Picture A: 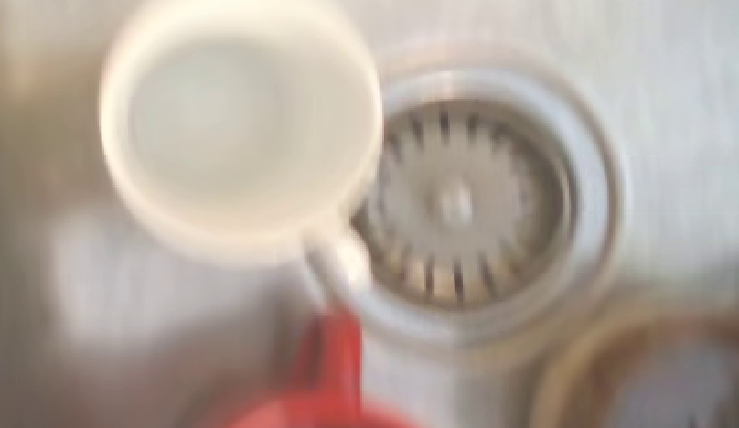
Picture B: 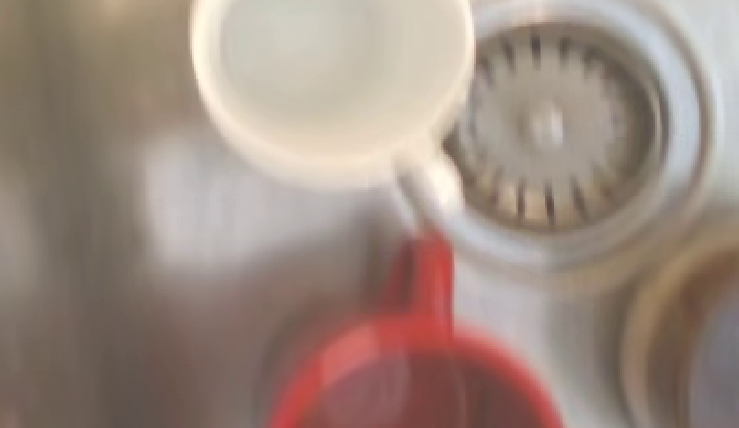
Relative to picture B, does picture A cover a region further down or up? Up.
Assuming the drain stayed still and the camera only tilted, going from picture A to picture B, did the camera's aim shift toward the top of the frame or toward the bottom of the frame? Toward the bottom of the frame.
